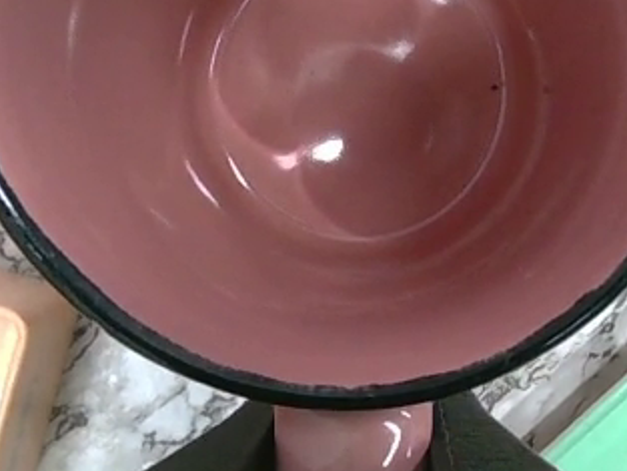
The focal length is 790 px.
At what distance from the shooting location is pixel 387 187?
0.13 meters

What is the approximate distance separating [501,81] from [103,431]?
0.14m

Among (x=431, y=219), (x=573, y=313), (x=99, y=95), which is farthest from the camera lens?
(x=431, y=219)

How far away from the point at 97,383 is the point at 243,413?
0.11 m

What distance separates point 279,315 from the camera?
0.10 metres

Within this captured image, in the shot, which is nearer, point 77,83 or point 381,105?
point 77,83

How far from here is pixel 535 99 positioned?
0.12 metres

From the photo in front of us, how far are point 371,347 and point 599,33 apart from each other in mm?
52

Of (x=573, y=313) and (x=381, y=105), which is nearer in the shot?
(x=573, y=313)

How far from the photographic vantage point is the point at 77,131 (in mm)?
98

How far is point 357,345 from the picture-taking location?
98mm

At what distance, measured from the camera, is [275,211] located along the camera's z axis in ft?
0.41

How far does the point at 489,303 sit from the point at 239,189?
45mm

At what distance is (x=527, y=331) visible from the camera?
85 millimetres

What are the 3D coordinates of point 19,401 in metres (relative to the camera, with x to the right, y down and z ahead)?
(-0.063, 0.036, 0.176)

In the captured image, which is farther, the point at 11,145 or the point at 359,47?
the point at 359,47

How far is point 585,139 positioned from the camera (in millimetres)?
105

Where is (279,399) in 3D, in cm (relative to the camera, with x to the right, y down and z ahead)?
(-0.4, 1.8, 8.8)

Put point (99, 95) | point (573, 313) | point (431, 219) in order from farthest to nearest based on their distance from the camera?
point (431, 219) > point (99, 95) > point (573, 313)

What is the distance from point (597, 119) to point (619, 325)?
0.421 feet

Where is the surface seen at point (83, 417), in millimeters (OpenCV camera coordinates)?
(-60, 48, 211)

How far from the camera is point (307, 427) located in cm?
9.9

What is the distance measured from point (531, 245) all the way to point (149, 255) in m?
0.05
